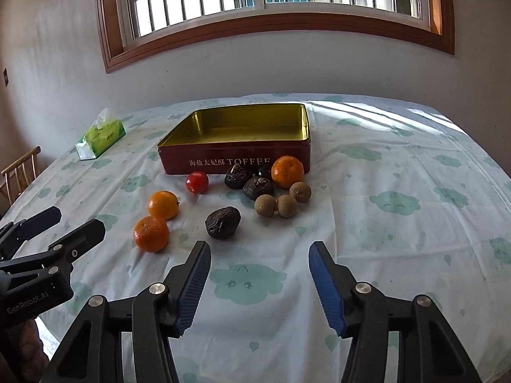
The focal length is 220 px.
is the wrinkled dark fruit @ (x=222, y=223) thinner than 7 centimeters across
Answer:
yes
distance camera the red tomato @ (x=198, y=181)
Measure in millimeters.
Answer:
It's roughly 278 millimeters from the lens.
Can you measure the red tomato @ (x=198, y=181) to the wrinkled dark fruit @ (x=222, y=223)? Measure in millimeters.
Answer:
They're about 92 millimeters apart.
